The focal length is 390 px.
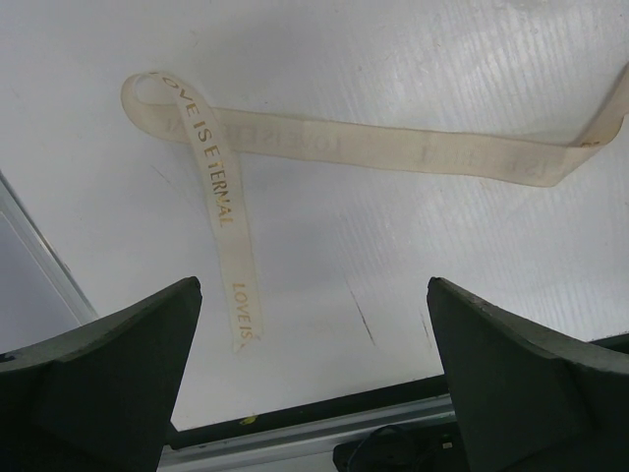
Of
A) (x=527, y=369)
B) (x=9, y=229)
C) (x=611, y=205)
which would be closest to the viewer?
(x=527, y=369)

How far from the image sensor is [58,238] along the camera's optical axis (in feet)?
0.968

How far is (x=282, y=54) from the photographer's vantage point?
0.735ft

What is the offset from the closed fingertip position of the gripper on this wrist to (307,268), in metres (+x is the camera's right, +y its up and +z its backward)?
(-0.006, -0.002, -0.127)

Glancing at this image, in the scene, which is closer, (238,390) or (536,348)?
(536,348)

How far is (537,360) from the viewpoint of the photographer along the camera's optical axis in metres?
0.075

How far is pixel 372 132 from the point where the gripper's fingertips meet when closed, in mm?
124

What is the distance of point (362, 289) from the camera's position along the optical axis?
10.94 inches

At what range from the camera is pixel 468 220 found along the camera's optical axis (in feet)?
0.813

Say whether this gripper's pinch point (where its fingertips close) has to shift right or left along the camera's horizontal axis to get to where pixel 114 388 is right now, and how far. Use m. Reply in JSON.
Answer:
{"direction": "left", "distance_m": 0.045}

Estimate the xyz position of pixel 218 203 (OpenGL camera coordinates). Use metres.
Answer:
(-0.068, 0.027, -0.264)

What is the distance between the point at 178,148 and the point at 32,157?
111 mm

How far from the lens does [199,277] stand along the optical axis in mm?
292

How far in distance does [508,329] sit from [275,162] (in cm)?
18.8

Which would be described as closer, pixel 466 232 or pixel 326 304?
pixel 466 232

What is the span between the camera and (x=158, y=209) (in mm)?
274

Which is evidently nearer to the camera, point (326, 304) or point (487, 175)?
point (487, 175)

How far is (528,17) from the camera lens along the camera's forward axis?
202 millimetres

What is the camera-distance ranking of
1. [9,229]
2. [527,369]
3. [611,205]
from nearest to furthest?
[527,369] → [611,205] → [9,229]

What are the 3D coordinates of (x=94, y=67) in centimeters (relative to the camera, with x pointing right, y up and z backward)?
(-14.0, 11.0, -24.0)

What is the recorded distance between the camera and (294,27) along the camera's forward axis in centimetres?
21.8

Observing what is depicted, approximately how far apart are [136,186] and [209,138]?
72 mm

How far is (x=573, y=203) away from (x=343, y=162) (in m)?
0.144

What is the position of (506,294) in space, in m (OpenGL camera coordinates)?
(0.131, -0.036, -0.265)

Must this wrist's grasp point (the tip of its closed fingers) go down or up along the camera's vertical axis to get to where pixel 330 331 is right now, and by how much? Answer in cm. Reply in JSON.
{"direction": "down", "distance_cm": 5.2}

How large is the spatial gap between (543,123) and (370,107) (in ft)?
0.329
